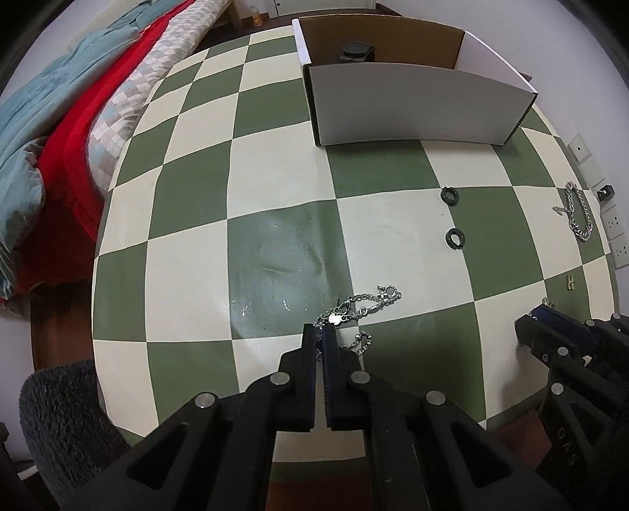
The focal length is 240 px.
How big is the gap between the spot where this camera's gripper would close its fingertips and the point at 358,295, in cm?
3.1

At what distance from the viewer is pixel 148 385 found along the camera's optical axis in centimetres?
13.0

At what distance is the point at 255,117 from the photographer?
18.1 centimetres

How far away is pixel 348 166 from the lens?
6.19 inches

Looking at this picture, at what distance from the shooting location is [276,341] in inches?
5.22

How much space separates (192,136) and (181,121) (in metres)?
0.044

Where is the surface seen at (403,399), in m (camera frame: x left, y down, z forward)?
(-0.030, 0.046, 0.070)

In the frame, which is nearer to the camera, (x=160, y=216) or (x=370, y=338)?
(x=370, y=338)

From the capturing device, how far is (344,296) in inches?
5.34

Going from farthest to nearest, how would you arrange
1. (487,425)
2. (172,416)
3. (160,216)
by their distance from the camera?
(160,216) > (487,425) > (172,416)

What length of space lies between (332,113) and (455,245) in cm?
11.5

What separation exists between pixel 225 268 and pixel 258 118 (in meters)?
0.138

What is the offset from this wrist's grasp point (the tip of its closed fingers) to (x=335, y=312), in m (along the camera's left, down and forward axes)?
(-0.011, -0.010, 0.003)

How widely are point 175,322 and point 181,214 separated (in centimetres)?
8.1

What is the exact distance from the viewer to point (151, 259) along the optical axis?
155mm

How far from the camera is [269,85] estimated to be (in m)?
0.195

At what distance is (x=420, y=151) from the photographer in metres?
0.156

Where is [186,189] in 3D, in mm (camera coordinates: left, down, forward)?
(105, -63, 168)

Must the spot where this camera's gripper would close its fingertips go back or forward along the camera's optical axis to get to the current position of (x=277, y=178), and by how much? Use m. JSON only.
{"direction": "forward", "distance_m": 0.030}

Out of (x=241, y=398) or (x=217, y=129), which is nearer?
(x=241, y=398)

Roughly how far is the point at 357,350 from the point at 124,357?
0.178 metres

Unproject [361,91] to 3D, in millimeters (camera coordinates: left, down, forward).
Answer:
(-27, -105, 115)

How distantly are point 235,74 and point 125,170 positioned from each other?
0.171m

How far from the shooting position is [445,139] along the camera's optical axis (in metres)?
0.156

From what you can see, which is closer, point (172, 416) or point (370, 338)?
point (172, 416)

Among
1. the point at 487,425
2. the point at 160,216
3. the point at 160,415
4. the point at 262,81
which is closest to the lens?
the point at 487,425

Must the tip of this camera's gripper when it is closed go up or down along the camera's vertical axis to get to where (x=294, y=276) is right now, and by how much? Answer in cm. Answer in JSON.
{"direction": "up", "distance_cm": 2.9}
